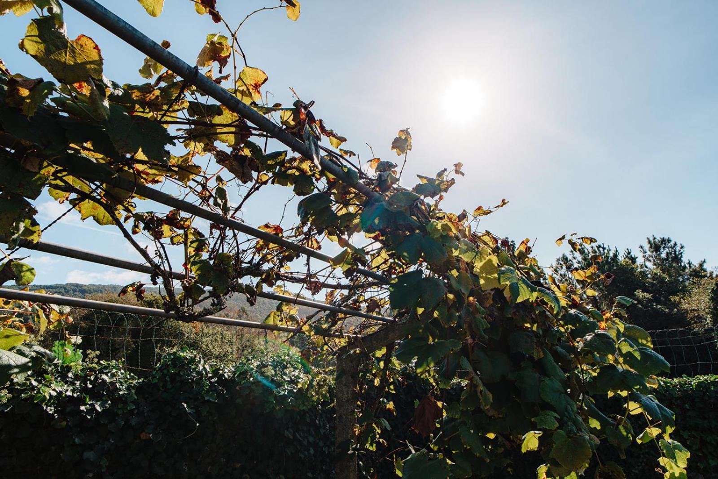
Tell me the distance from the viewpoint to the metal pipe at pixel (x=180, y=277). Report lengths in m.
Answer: 2.865 meters
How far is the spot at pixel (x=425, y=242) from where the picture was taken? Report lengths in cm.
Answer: 245.9 centimeters
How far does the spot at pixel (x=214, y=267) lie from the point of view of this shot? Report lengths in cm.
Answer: 270.7 centimeters
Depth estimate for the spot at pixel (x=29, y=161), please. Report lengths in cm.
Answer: 205.4 centimeters
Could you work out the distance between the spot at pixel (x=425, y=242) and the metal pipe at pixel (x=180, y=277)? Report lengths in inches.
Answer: 61.7 inches
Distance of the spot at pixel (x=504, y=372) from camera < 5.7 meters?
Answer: Yes
